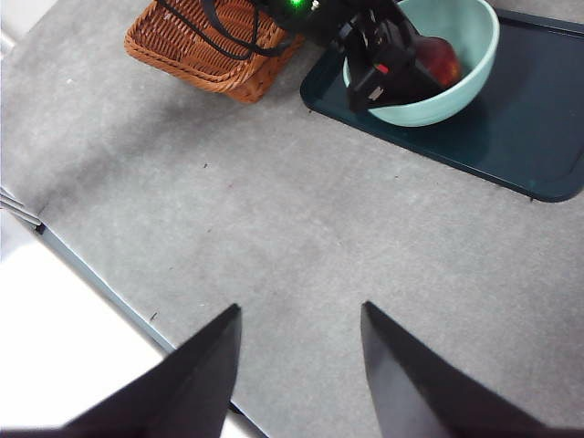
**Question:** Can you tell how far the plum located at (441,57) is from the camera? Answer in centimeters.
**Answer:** 31.1

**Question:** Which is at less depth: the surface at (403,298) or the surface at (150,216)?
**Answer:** surface at (403,298)

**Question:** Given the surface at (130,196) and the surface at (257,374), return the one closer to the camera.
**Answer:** surface at (257,374)

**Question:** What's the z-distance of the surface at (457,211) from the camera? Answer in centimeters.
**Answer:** 32.5

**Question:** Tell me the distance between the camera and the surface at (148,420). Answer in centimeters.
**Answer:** 6.8

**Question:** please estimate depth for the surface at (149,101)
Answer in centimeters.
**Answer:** 50.2

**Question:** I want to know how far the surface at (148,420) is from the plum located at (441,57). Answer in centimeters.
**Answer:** 31.7

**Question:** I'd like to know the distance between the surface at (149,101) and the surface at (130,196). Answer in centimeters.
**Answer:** 13.1

